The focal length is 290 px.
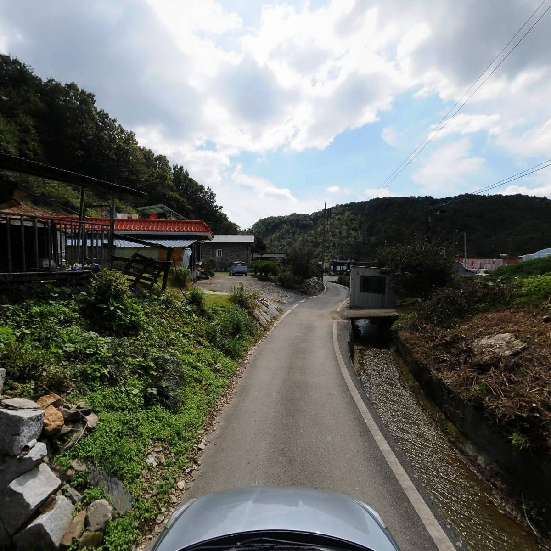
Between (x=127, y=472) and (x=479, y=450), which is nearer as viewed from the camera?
(x=127, y=472)

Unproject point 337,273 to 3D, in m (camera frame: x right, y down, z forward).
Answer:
(13.25, -0.34, 62.69)

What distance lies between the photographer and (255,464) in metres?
4.04

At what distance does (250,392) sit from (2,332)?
4.39 meters

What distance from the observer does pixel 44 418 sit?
305 centimetres

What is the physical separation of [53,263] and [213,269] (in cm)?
2201

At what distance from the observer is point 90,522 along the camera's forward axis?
2.69m

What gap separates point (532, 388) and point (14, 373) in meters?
7.59

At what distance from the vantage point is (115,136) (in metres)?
38.3

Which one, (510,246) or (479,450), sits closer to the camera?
(479,450)

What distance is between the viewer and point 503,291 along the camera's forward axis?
9961 millimetres

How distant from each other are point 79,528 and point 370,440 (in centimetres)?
398

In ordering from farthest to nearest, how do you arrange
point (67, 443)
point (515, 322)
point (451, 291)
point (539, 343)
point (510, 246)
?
point (510, 246)
point (451, 291)
point (515, 322)
point (539, 343)
point (67, 443)

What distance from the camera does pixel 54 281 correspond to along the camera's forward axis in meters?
6.35

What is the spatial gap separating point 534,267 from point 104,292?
600 inches

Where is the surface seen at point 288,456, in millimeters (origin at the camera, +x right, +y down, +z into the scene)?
(189, 2616, 4250)

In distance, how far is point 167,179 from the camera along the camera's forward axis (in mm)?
49688

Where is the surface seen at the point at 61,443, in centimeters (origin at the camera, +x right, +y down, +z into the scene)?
(-222, 175, 305)

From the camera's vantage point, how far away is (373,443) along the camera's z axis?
471cm

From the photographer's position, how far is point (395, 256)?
1659cm

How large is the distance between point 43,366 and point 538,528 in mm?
6564

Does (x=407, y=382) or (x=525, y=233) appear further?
(x=525, y=233)

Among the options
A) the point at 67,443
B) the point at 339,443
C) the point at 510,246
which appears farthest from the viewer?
the point at 510,246
